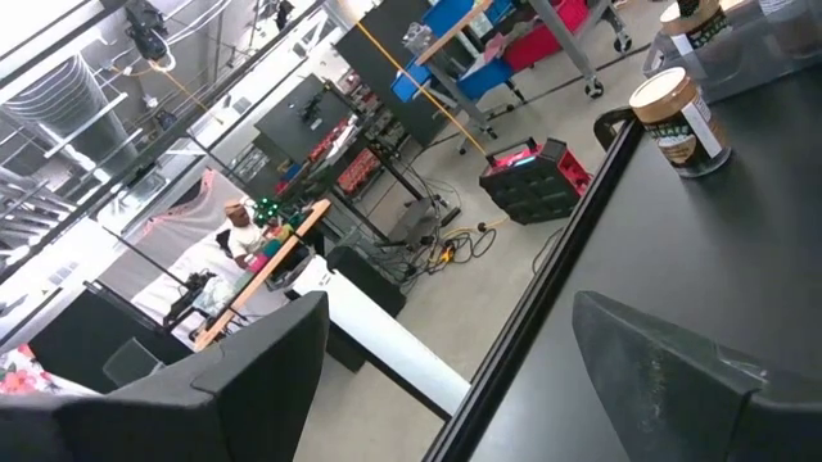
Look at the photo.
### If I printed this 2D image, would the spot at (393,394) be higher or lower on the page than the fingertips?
Lower.

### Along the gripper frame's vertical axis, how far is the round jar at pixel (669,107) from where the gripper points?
Up 3.4 cm.

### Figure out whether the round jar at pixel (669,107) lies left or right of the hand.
Right.

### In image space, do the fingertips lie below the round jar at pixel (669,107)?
Yes.

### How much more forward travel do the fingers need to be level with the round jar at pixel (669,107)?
34.4 cm.

